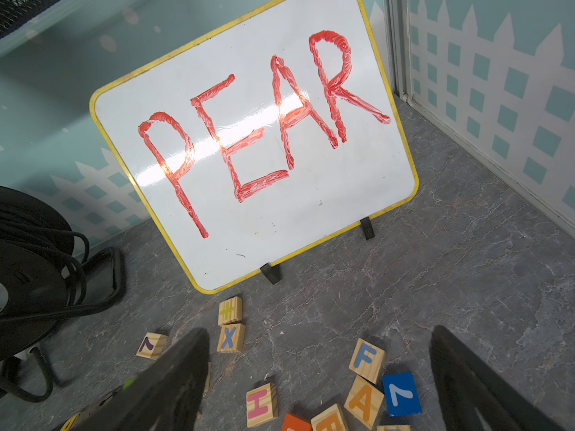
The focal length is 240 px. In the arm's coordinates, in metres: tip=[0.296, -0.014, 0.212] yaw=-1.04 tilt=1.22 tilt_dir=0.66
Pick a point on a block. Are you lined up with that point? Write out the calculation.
Block: pixel (364, 401)
Going straight down, the gripper lands at: (386, 403)
Offset right in the image ≈ -0.021 m
Offset up in the image ≈ 0.003 m
Image right, in the arm's axes = (cos(yaw), sin(yaw)) = (cos(-1.04), sin(-1.04)) = (0.506, -0.862)
Image up, in the arm's axes = (-sin(yaw), cos(yaw)) = (0.862, 0.506)
Move = offset right × image right + offset up × image up = -0.021 × (0.506, -0.862) + 0.003 × (0.862, 0.506) = (-0.008, 0.020) m
Target = tip + move = (0.296, -0.014) + (-0.008, 0.020) = (0.288, 0.006) m
Length of the move = √((-0.008)² + 0.020²) = 0.022 m
Lined up (within 0.02 m)? 0.022 ≥ 0.02, so no
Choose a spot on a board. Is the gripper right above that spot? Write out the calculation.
Board: pixel (316, 209)
Going straight down, the gripper lands at: (386, 403)
Offset right in the image ≈ -0.055 m
Offset up in the image ≈ 0.204 m
Image right, in the arm's axes = (cos(yaw), sin(yaw)) = (cos(-1.04), sin(-1.04)) = (0.506, -0.862)
Image up, in the arm's axes = (-sin(yaw), cos(yaw)) = (0.862, 0.506)
Move = offset right × image right + offset up × image up = -0.055 × (0.506, -0.862) + 0.204 × (0.862, 0.506) = (0.148, 0.151) m
Target = tip + move = (0.296, -0.014) + (0.148, 0.151) = (0.444, 0.137) m
Length of the move = √(0.148² + 0.151²) = 0.211 m
Lined up (within 0.02 m)? 0.211 ≥ 0.02, so no
